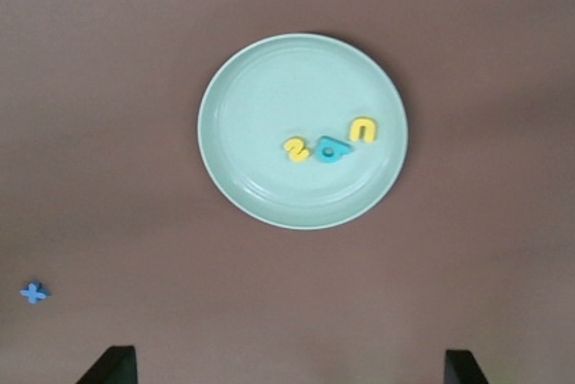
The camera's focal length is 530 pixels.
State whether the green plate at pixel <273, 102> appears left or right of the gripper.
Left
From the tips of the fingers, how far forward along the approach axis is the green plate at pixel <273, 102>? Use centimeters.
36 centimeters
